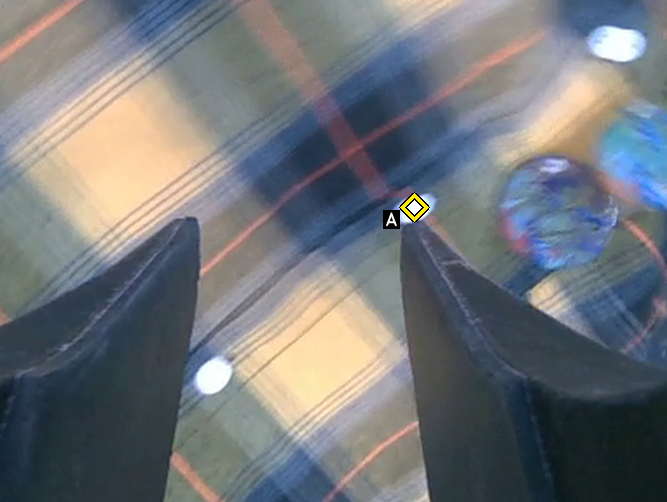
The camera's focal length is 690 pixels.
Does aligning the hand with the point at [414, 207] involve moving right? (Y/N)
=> Y
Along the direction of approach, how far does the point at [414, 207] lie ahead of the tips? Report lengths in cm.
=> 7.8 centimetres
